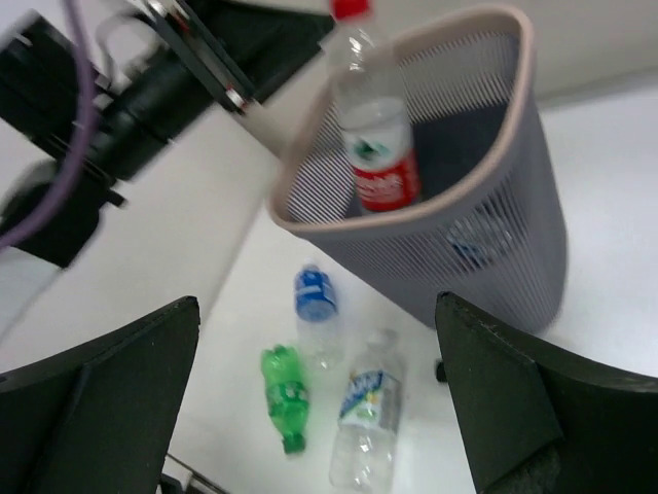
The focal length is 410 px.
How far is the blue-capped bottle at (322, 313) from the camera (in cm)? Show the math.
Actual size ≈ 6.9 cm
Edges: (297, 316), (338, 312)
Size in pixels = sqrt((338 - 297)^2 + (316 - 312)^2) = 41 px
Depth = focal length * actual size / size in pixels = 410 * 6.9 / 41 = 69.0 cm
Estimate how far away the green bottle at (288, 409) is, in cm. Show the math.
Actual size ≈ 15.8 cm
Edges: (278, 346), (296, 451)
Size in pixels = sqrt((296 - 278)^2 + (451 - 346)^2) = 107 px
Depth = focal length * actual size / size in pixels = 410 * 15.8 / 107 = 60.5 cm
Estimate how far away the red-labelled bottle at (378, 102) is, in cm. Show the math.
Actual size ≈ 6.0 cm
Edges: (337, 109), (404, 98)
Size in pixels = sqrt((404 - 337)^2 + (109 - 98)^2) = 68 px
Depth = focal length * actual size / size in pixels = 410 * 6.0 / 68 = 36.2 cm
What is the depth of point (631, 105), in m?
0.57
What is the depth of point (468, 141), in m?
0.50
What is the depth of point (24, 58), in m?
0.26
